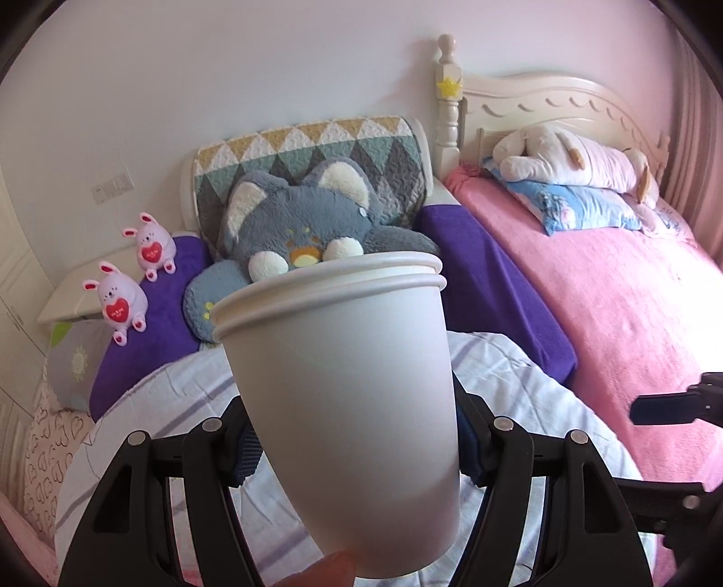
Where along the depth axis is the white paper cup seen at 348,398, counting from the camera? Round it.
about 5 cm
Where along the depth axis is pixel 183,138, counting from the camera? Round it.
about 73 cm
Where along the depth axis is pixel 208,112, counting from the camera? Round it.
about 69 cm
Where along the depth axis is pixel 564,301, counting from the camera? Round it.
about 44 cm
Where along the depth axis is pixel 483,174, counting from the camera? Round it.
about 86 cm
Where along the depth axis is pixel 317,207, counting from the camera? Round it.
about 63 cm
